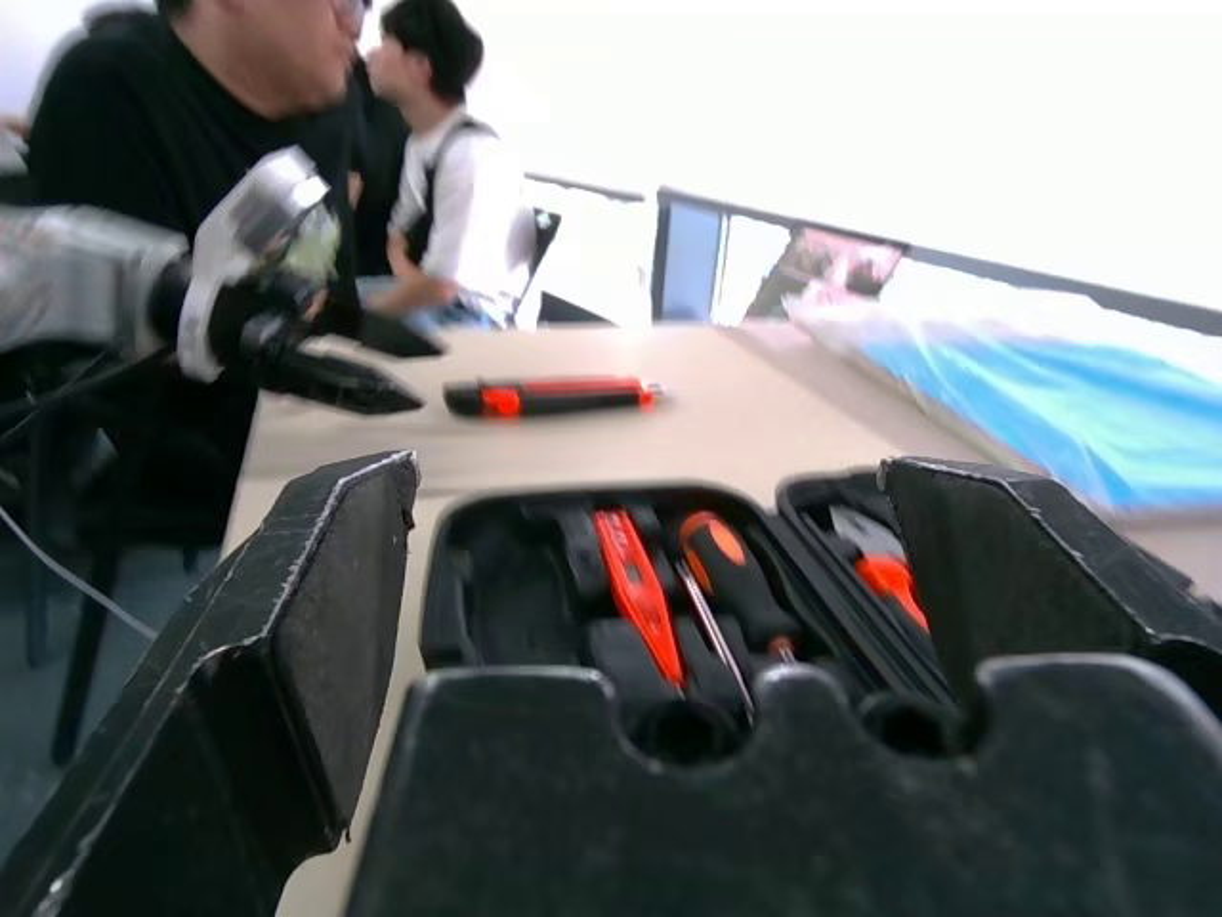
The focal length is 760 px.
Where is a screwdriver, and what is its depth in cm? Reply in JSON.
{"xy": [732, 577], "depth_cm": 28.1}
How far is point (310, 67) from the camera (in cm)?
87.4
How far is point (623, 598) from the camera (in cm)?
26.7
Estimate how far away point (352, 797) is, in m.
0.071
